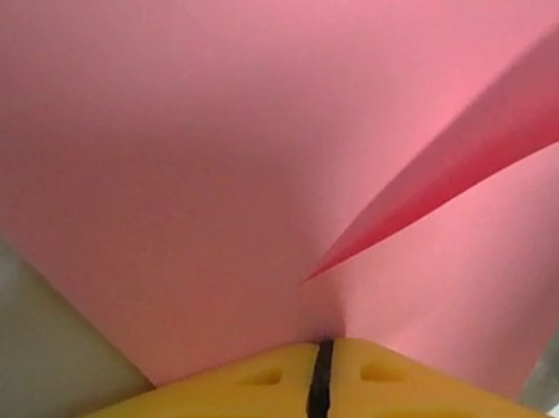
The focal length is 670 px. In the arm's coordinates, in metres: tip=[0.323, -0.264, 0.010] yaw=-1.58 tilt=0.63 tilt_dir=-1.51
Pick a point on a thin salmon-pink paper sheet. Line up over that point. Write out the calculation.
Thin salmon-pink paper sheet: pixel (240, 2)
Spot straight below the gripper: (315, 370)
Gap right in the picture ~ -0.010 m
Gap up in the picture ~ 0.054 m
Picture right, in the arm's axes = (cos(yaw), sin(yaw)) = (cos(-1.58), sin(-1.58)) = (-0.009, -1.000)
Picture up, in the arm's axes = (-sin(yaw), cos(yaw)) = (1.000, -0.009)
Move = gap right * picture right + gap up * picture up = -0.010 * (-0.009, -1.000) + 0.054 * (1.000, -0.009) = (0.054, 0.010) m
Target = tip + move = (0.323, -0.264) + (0.054, 0.010) = (0.377, -0.254) m
Length of the move = sqrt(0.054**2 + 0.010**2) = 0.055 m
Lined up already (within 0.02 m)? 0.055 >= 0.02, so no
